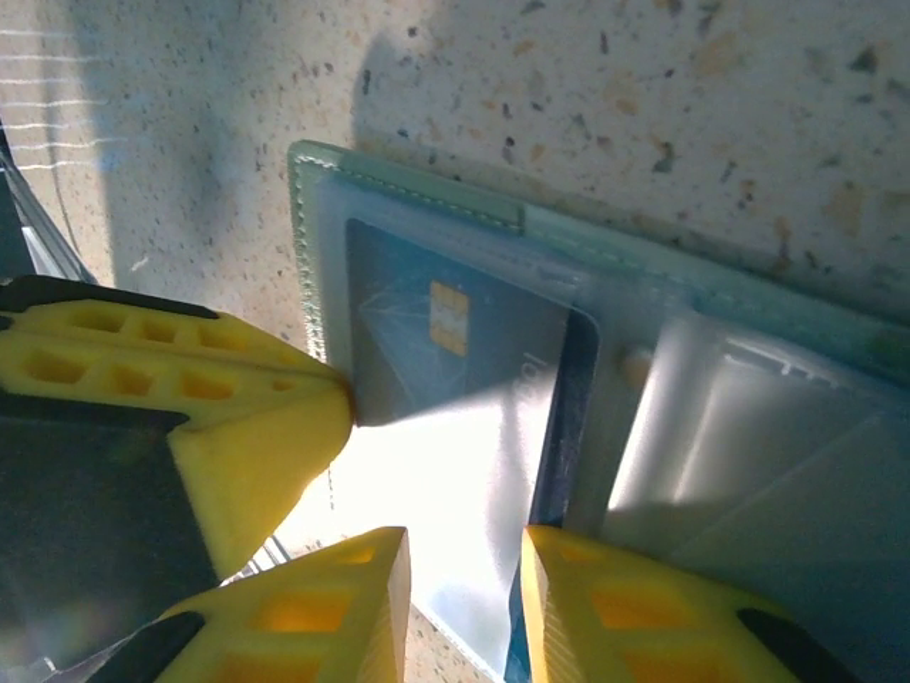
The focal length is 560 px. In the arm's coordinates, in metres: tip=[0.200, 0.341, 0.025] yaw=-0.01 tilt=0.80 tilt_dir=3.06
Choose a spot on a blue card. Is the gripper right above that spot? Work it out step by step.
Blue card: at (455, 370)
Where the gripper would land: (506, 524)
Offset right in the picture ~ -0.010 m
Offset up in the picture ~ 0.027 m
Picture right, in the arm's axes = (cos(yaw), sin(yaw)) = (cos(-0.01), sin(-0.01)) = (1.000, -0.010)
Picture up, in the arm's axes = (-sin(yaw), cos(yaw)) = (0.010, 1.000)
Move = offset right * picture right + offset up * picture up = -0.010 * (1.000, -0.010) + 0.027 * (0.010, 1.000) = (-0.010, 0.027) m
Target = tip + move = (0.200, 0.341) + (-0.010, 0.027) = (0.190, 0.368) m
Distance to move = sqrt((-0.010)**2 + 0.027**2) = 0.029 m
Lined up (within 0.02 m)? 0.029 >= 0.02, so no
